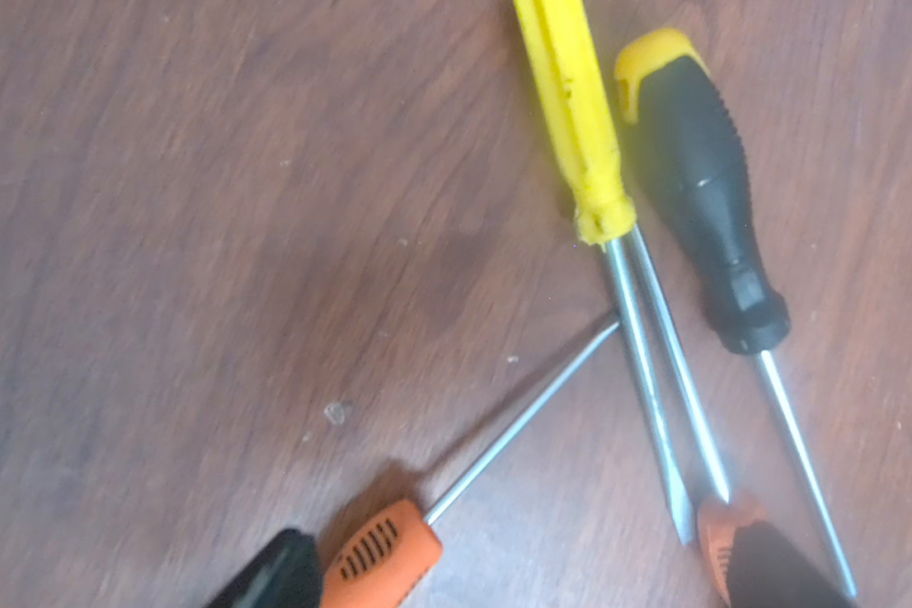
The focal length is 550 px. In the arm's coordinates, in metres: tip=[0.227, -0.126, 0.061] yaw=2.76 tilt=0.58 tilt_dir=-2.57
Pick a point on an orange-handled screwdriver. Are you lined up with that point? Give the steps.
Orange-handled screwdriver: pixel (385, 558)
Where the gripper would land: (458, 429)
Gap right in the image ≈ -0.020 m
Gap up in the image ≈ -0.020 m
Image right, in the arm's axes = (cos(yaw), sin(yaw)) = (cos(2.76), sin(2.76)) = (-0.928, 0.372)
Image up, in the arm's axes = (-sin(yaw), cos(yaw)) = (-0.372, -0.928)
Move = gap right × image right + gap up × image up = -0.020 × (-0.928, 0.372) + (-0.020) × (-0.372, -0.928) = (0.026, 0.011) m
New position = tip + move = (0.227, -0.126) + (0.026, 0.011) = (0.253, -0.115) m
Distance to move = √(0.026² + 0.011²) = 0.028 m
Lined up (within 0.02 m)? 0.028 ≥ 0.02, so no
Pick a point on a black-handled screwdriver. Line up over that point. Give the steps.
Black-handled screwdriver: pixel (687, 153)
Where the gripper would land: (458, 429)
Gap right in the image ≈ 0.054 m
Gap up in the image ≈ 0.067 m
Image right, in the arm's axes = (cos(yaw), sin(yaw)) = (cos(2.76), sin(2.76)) = (-0.928, 0.372)
Image up, in the arm's axes = (-sin(yaw), cos(yaw)) = (-0.372, -0.928)
Move = gap right × image right + gap up × image up = 0.054 × (-0.928, 0.372) + 0.067 × (-0.372, -0.928) = (-0.075, -0.042) m
New position = tip + move = (0.227, -0.126) + (-0.075, -0.042) = (0.152, -0.168) m
Distance to move = √((-0.075)² + (-0.042)²) = 0.086 m
Lined up before the move (within 0.02 m)? 0.086 ≥ 0.02, so no
